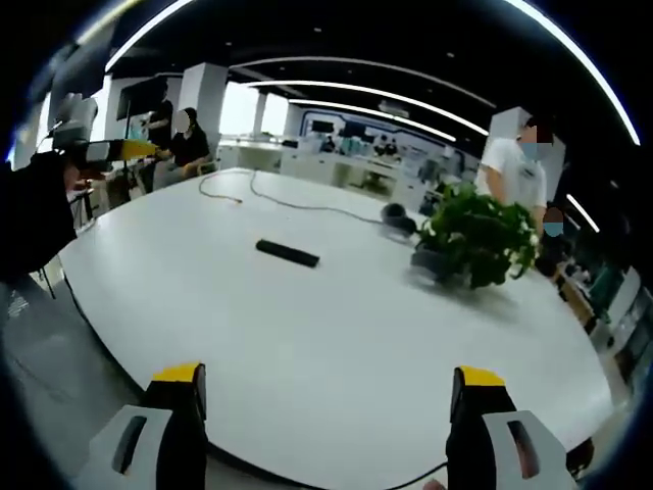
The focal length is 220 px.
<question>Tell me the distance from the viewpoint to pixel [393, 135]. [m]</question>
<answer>I'd estimate 4.3 m.</answer>
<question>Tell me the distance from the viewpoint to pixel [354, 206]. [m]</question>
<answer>I'd estimate 0.9 m.</answer>
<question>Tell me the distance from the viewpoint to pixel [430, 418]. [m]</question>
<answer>I'd estimate 0.2 m.</answer>
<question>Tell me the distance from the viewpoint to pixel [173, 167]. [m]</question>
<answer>I'd estimate 1.5 m.</answer>
